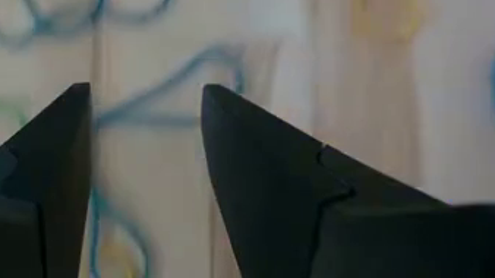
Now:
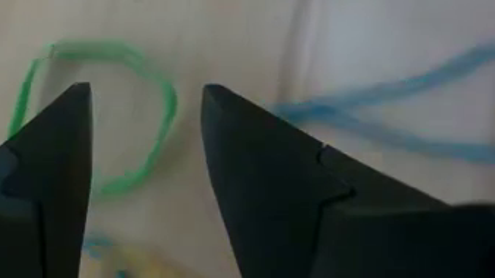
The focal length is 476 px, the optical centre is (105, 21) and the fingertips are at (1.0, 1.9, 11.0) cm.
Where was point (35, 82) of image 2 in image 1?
out of view
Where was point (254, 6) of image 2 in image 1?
[69, 57]
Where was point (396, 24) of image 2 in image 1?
[149, 51]
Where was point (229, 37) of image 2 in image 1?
[57, 79]
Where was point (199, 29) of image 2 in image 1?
[39, 78]
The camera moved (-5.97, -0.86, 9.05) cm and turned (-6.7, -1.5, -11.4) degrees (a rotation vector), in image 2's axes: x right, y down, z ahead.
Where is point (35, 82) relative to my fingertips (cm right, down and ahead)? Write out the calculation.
Same point in image 1: out of view, so can't triangulate
Estimated depth: about 16.4 cm
Right of the camera = (x - centre x) * depth / focal length = (35 - 105) * 16.4 / 476 = -2.4 cm
Down from the camera = (y - centre y) * depth / focal length = (82 - 21) * 16.4 / 476 = 2.1 cm
Offset = (right, down, depth) - fingertips = (-2.4, 2.1, 16.4) - (1.0, 1.9, 11.0) = (-3.4, 0.2, 5.4) cm
Between the fingers? no
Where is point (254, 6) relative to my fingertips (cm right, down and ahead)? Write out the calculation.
Same point in image 1: (69, 57)
Lens distortion: small
With the camera's turn undone = (69, 57) rotated by (6.7, 1.5, 11.4) degrees = (81, -5)
Disparity in x = 81 - 254 = -173 px
Pixels from centre = 81 - 105 = -24 px
Depth = (focal length * move right - pixels from centre * move ahead) / disparity = (476 * (-5.97) - (-24) * 9.05) / (-173) = (-2841.72 - (-217.2)) / (-173) = -2624.52 / (-173) = 15.2 cm
Right of the camera = (x - centre x) * depth / focal length = (254 - 105) * 15.2 / 476 = 4.8 cm
Down from the camera = (y - centre y) * depth / focal length = (6 - 21) * 15.2 / 476 = -0.5 cm
Offset = (right, down, depth) - fingertips = (4.8, -0.5, 15.2) - (1.0, 1.9, 11.0) = (3.8, -2.4, 4.2) cm
Between the fingers? no
